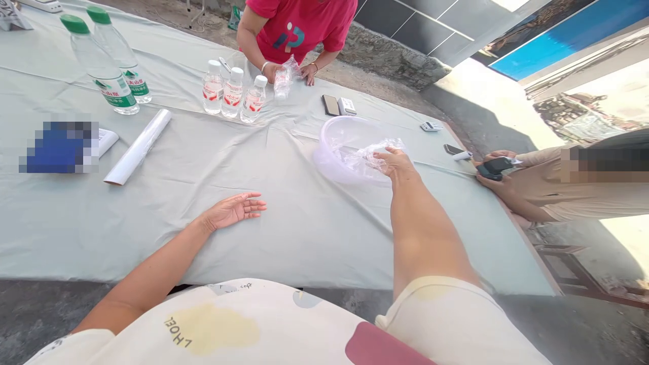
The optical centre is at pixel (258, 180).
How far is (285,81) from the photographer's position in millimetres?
622

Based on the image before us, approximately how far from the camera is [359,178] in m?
0.569

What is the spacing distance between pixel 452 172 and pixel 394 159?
78.8 cm

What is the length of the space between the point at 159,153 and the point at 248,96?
1.089 feet

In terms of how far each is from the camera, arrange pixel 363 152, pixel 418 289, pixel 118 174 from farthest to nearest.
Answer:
pixel 363 152, pixel 118 174, pixel 418 289

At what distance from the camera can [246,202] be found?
16.31 inches

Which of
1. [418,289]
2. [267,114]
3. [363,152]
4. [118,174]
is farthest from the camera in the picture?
[267,114]

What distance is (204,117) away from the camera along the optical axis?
0.540 meters

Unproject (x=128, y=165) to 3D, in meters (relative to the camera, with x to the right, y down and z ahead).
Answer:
(-0.302, -0.046, 0.379)

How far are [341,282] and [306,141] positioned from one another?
1.888 ft

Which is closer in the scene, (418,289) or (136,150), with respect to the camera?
(418,289)

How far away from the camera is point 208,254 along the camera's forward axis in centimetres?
35.0

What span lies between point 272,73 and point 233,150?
0.488m

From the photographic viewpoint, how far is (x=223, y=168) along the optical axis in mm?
461

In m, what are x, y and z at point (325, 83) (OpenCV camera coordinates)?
(0.369, -0.709, 0.895)

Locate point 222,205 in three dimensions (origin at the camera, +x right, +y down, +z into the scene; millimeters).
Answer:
(-79, 70, 358)

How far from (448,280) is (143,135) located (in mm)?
632

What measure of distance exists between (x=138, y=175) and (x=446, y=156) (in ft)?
4.792

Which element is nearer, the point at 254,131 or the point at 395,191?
the point at 395,191

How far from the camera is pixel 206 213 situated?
35.8 centimetres

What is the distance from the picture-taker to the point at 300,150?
0.582 meters

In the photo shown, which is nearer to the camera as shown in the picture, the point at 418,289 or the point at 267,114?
the point at 418,289

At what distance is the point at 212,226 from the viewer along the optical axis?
359 mm
